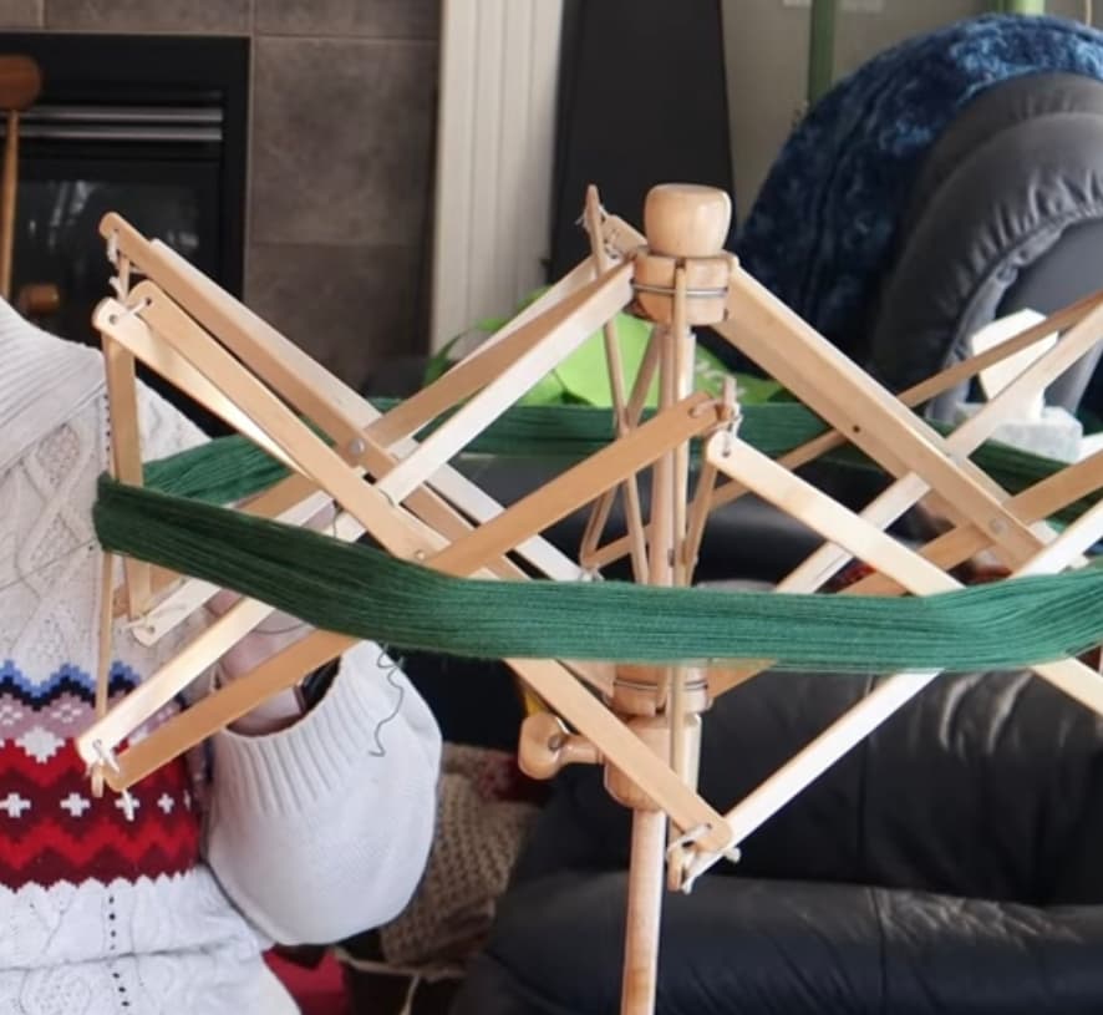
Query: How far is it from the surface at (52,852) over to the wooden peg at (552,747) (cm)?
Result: 58.5 cm.
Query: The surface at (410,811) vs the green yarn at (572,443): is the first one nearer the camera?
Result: No.
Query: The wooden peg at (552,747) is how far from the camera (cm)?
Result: 131.8 cm.
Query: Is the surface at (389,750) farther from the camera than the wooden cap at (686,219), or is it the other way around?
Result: The surface at (389,750).
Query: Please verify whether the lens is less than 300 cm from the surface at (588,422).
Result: Yes.
